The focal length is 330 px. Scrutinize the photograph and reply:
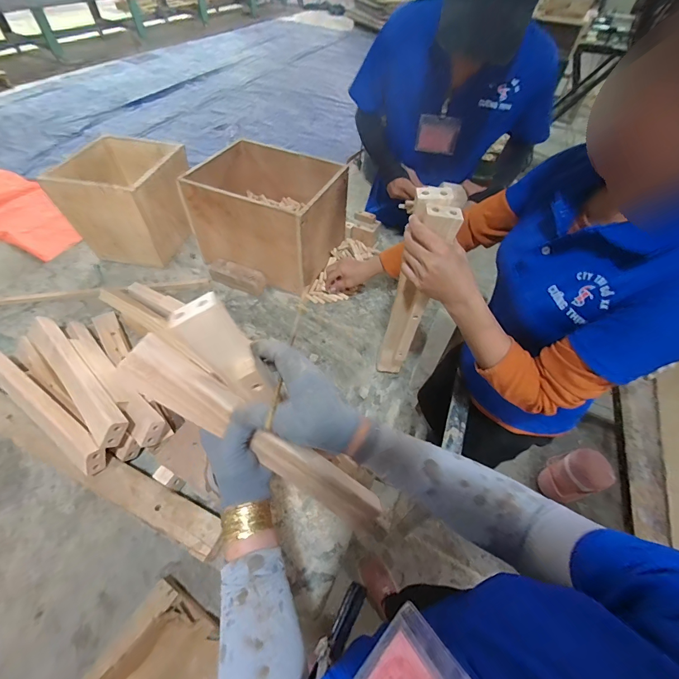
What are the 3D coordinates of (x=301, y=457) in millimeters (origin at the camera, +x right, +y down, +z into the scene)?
(-46, 143, 403)

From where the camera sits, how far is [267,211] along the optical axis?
2.371 ft

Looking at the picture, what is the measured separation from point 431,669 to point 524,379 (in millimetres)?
390

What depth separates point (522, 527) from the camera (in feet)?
1.034

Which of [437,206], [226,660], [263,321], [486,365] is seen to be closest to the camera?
[226,660]

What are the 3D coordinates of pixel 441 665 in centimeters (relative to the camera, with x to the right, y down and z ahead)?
(5.8, 18.3, 18.8)

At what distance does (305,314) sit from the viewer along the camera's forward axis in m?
0.840

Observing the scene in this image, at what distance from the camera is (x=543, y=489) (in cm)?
139.7

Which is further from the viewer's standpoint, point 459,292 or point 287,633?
point 459,292

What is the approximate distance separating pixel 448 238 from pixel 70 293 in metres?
0.914

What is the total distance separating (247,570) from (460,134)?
99.4 cm

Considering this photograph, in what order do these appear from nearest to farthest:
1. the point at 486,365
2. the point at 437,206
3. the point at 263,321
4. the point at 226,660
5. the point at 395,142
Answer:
1. the point at 226,660
2. the point at 437,206
3. the point at 486,365
4. the point at 263,321
5. the point at 395,142

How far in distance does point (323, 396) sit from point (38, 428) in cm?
58.3

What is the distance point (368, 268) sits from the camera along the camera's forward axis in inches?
31.05

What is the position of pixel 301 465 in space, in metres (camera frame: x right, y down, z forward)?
(-0.046, 0.153, 0.405)

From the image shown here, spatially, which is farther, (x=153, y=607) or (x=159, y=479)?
(x=153, y=607)

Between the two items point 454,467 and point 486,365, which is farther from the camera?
point 486,365

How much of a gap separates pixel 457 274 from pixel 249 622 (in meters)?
0.448

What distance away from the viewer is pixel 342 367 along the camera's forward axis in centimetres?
74.5

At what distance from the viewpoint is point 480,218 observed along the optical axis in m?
0.644

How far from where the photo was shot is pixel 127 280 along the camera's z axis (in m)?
0.916

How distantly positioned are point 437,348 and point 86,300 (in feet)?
4.967

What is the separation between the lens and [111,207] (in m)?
0.791
